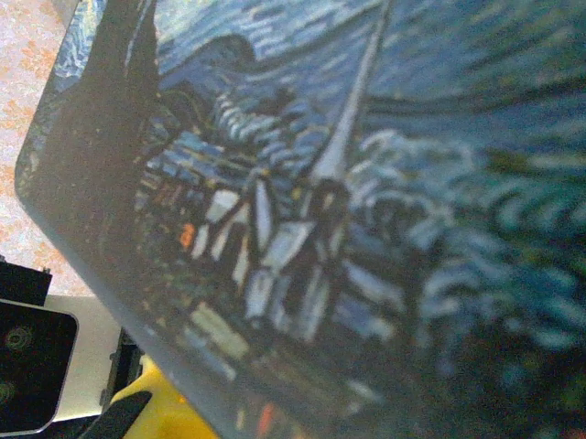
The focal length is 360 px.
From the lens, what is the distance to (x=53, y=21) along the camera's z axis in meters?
0.55

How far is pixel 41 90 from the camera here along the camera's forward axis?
0.55 metres

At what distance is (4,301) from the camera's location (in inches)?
4.99

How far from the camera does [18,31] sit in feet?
1.74

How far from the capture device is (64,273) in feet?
1.98

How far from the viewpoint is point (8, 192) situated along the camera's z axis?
544 millimetres

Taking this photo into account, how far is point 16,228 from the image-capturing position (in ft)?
1.82

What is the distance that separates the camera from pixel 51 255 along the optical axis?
58.8 centimetres
